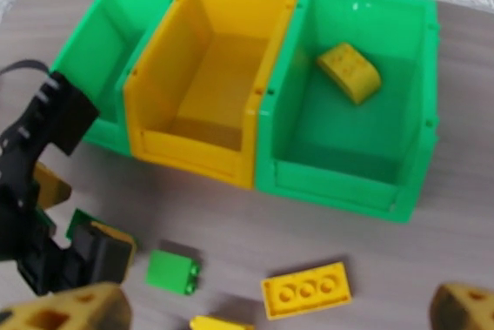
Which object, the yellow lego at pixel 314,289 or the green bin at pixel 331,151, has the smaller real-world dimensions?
yellow lego

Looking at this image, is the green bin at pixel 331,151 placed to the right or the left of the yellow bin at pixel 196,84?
right

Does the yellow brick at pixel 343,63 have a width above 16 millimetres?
yes

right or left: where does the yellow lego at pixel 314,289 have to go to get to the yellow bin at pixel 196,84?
left

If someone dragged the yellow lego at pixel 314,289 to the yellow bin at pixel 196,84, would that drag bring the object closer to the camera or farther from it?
farther

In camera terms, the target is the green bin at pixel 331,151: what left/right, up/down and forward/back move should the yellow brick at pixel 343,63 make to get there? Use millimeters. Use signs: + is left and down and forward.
[+14, +79, -15]

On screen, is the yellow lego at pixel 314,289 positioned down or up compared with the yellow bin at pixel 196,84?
down

